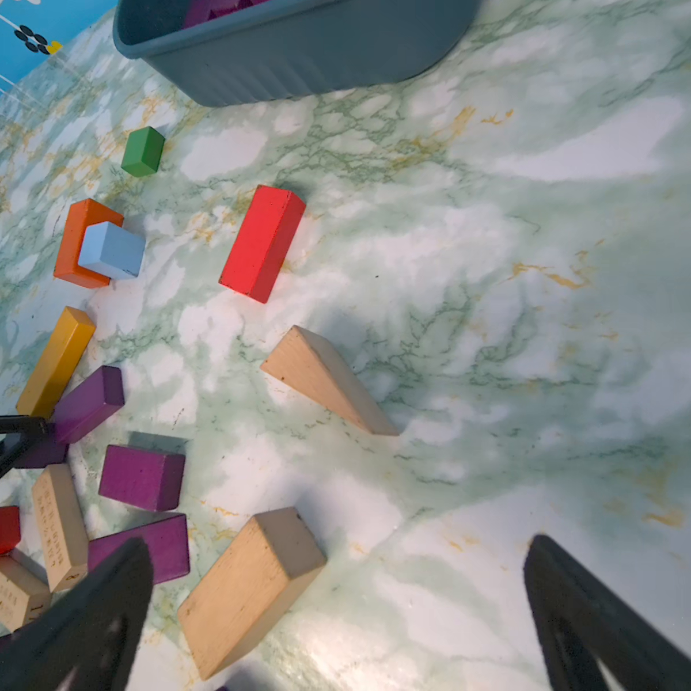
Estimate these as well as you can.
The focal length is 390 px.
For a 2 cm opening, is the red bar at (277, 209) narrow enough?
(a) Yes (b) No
b
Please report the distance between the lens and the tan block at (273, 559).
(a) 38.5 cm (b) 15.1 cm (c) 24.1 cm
b
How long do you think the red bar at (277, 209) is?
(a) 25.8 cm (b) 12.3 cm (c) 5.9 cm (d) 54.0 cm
c
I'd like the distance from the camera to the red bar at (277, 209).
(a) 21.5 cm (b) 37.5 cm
a
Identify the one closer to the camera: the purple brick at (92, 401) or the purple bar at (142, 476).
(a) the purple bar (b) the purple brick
a
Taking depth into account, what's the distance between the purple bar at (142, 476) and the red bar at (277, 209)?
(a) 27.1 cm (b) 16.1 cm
b
